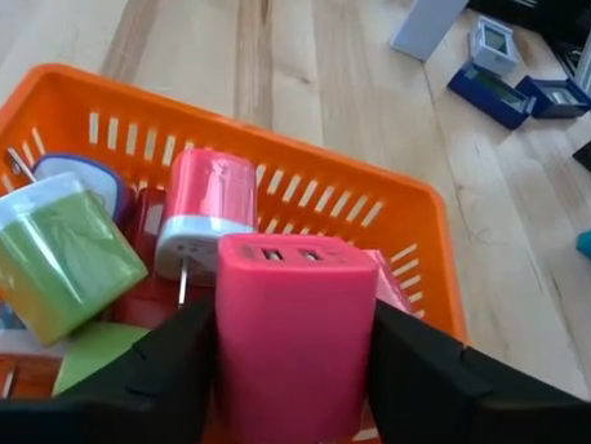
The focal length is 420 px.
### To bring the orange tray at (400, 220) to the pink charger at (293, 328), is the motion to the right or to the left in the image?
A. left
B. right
A.

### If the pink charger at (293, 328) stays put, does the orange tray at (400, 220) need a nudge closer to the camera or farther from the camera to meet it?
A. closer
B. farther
A.

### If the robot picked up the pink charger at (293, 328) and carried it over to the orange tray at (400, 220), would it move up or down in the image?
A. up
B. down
A.

